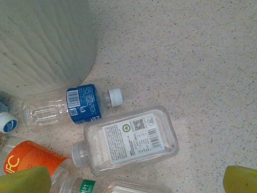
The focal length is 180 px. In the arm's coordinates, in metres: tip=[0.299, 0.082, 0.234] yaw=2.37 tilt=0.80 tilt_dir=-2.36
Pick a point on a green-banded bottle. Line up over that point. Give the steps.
Green-banded bottle: pixel (84, 191)
Going straight down, the gripper lands at: (133, 172)
Gap right in the picture ≈ -0.070 m
Gap up in the picture ≈ -0.025 m
Picture right, in the arm's axes = (cos(yaw), sin(yaw)) = (cos(2.37), sin(2.37)) = (-0.717, 0.697)
Picture up, in the arm's axes = (-sin(yaw), cos(yaw)) = (-0.697, -0.717)
Move = gap right × picture right + gap up × picture up = -0.070 × (-0.717, 0.697) + (-0.025) × (-0.697, -0.717) = (0.068, -0.031) m
Target = tip + move = (0.299, 0.082) + (0.068, -0.031) = (0.367, 0.051) m
Length of the move = √(0.068² + (-0.031)²) = 0.075 m
Lined up before moving (within 0.02 m)? 0.075 ≥ 0.02, so no
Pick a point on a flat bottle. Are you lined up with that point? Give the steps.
Flat bottle: pixel (129, 140)
Going straight down, the gripper lands at: (133, 172)
Gap right in the picture ≈ -0.007 m
Gap up in the picture ≈ 0.047 m
Picture right, in the arm's axes = (cos(yaw), sin(yaw)) = (cos(2.37), sin(2.37)) = (-0.717, 0.697)
Picture up, in the arm's axes = (-sin(yaw), cos(yaw)) = (-0.697, -0.717)
Move = gap right × picture right + gap up × picture up = -0.007 × (-0.717, 0.697) + 0.047 × (-0.697, -0.717) = (-0.028, -0.039) m
Target = tip + move = (0.299, 0.082) + (-0.028, -0.039) = (0.271, 0.043) m
Length of the move = √((-0.028)² + (-0.039)²) = 0.048 m
Lined up (within 0.02 m)? 0.048 ≥ 0.02, so no
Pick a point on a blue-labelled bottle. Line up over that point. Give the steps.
Blue-labelled bottle: pixel (75, 107)
Going straight down, the gripper lands at: (133, 172)
Gap right in the picture ≈ -0.092 m
Gap up in the picture ≈ 0.096 m
Picture right, in the arm's axes = (cos(yaw), sin(yaw)) = (cos(2.37), sin(2.37)) = (-0.717, 0.697)
Picture up, in the arm's axes = (-sin(yaw), cos(yaw)) = (-0.697, -0.717)
Move = gap right × picture right + gap up × picture up = -0.092 × (-0.717, 0.697) + 0.096 × (-0.697, -0.717) = (-0.001, -0.133) m
Target = tip + move = (0.299, 0.082) + (-0.001, -0.133) = (0.298, -0.051) m
Length of the move = √((-0.001)² + (-0.133)²) = 0.133 m
Lined up before moving (within 0.02 m)? 0.133 ≥ 0.02, so no
